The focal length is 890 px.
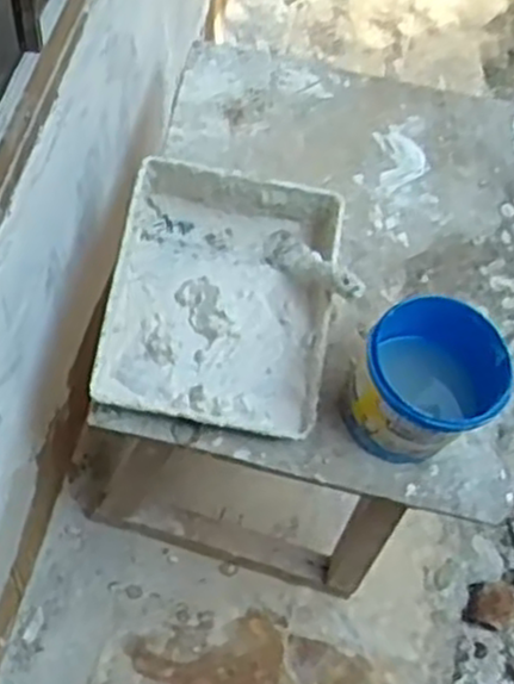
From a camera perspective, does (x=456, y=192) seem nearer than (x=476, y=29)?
Yes

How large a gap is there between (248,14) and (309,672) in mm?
1582

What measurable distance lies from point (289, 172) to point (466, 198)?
0.889 feet

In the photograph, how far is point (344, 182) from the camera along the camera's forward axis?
4.439 feet

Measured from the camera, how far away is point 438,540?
167.1 cm

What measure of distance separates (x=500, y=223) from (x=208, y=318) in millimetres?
487

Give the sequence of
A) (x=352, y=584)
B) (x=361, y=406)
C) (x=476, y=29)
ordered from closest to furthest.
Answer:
(x=361, y=406)
(x=352, y=584)
(x=476, y=29)

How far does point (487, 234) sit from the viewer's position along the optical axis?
4.457ft

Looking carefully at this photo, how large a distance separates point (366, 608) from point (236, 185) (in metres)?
0.791

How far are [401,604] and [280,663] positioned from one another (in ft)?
0.779

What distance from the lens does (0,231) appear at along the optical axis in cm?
93.6

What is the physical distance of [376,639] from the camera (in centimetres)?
156.4

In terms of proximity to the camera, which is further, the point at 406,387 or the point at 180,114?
the point at 180,114

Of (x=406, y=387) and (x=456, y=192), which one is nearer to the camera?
(x=406, y=387)

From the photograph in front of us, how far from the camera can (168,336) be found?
1.149 metres

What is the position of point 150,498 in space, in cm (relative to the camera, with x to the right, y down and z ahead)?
(-18.3, 26.9, 151.1)

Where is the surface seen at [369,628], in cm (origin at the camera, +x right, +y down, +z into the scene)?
(19.1, 49.7, 156.7)

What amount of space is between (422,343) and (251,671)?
720 mm

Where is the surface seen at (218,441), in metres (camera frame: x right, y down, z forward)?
(-0.049, 0.125, 1.114)

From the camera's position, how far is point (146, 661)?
58.35 inches

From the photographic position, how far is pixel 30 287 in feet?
3.600

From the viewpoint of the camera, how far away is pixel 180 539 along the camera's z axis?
5.079ft

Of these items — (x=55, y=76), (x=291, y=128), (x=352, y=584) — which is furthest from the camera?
(x=352, y=584)
